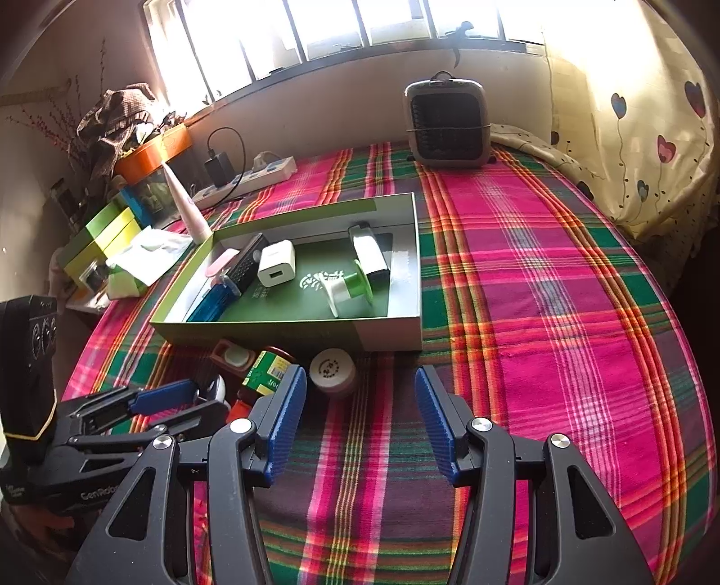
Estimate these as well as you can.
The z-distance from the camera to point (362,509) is 11.5 centimeters.
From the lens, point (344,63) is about 41.3 centimeters away.
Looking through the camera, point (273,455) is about 7.0 centimeters away.
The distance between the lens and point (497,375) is 14.7 centimeters.
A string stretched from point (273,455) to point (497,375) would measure 13.3 centimeters.
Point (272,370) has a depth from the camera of 15.4 centimeters.
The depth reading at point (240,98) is 49.7 centimeters.
